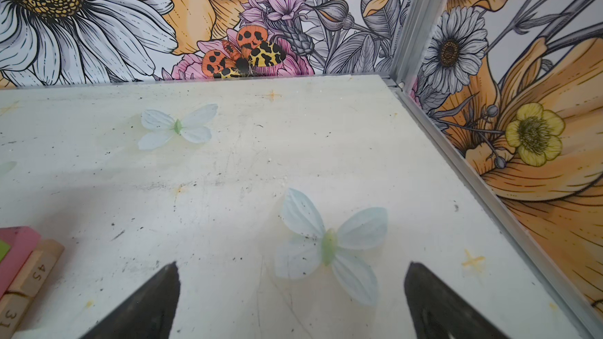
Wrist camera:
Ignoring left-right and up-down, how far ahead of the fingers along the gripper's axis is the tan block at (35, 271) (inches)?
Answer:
1.8 in along the approach axis.
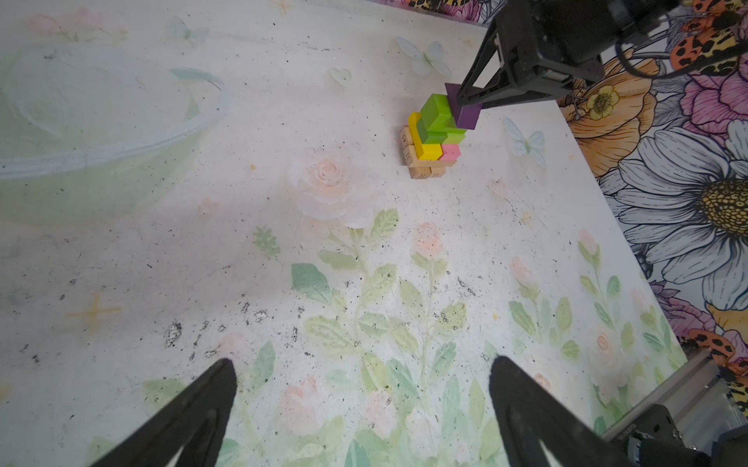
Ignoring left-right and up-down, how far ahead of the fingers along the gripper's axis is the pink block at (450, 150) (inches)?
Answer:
11.6 in along the approach axis.
